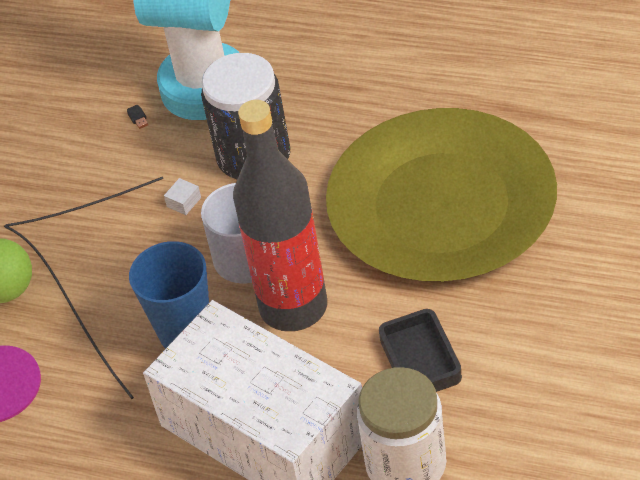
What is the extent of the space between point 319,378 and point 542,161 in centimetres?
42.0

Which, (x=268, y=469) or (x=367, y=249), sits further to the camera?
(x=367, y=249)

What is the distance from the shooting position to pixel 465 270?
1760 mm

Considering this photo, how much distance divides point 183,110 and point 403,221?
1.049 ft

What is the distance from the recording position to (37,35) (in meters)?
2.109

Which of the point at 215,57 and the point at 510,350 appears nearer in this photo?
the point at 510,350

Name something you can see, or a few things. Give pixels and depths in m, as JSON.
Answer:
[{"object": "plug", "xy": [137, 116], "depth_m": 1.982}, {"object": "bottle", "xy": [277, 228], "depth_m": 1.625}]

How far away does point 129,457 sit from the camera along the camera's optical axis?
5.496 feet

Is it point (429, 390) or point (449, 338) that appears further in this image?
point (449, 338)

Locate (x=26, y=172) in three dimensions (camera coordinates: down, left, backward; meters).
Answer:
(-0.081, 0.351, -1.953)

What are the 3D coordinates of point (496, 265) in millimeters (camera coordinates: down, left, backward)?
(27, -190, -1754)

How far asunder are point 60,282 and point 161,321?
191mm

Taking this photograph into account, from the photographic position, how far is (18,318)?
1810mm

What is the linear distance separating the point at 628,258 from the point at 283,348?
40.8 centimetres

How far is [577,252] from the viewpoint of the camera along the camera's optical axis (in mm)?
1782

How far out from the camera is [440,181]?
1865 mm

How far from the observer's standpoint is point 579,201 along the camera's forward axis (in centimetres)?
182.8

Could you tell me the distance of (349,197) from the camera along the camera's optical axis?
72.89 inches
